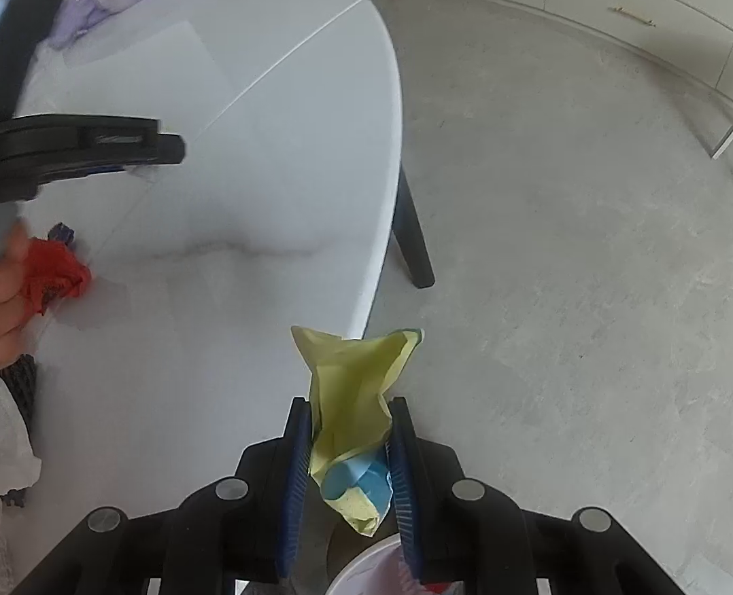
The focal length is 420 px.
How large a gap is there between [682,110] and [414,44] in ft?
3.466

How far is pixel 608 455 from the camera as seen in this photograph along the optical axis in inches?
30.33

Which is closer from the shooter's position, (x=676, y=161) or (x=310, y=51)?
(x=310, y=51)

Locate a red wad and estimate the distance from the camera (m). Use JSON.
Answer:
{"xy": [55, 274], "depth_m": 0.230}

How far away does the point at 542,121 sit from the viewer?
115.7 centimetres

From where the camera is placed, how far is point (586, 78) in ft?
3.953

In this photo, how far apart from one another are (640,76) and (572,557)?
1.744 meters

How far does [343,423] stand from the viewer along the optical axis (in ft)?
0.351

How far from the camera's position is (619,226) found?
38.41 inches

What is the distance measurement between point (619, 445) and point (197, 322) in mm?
916

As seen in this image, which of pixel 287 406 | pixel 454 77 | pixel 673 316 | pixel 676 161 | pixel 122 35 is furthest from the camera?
pixel 454 77

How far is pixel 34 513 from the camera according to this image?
0.193m

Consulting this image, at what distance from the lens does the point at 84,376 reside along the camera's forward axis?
227mm

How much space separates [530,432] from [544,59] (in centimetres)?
128.9

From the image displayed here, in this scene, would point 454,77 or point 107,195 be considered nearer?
point 107,195

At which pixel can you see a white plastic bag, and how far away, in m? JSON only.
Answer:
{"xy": [7, 451], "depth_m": 0.188}

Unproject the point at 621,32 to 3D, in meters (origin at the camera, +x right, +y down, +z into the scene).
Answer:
(1.019, -1.050, 1.180)

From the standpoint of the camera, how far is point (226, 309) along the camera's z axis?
223 mm

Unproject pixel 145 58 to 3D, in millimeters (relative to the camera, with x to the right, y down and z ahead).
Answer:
(-257, -285, 386)
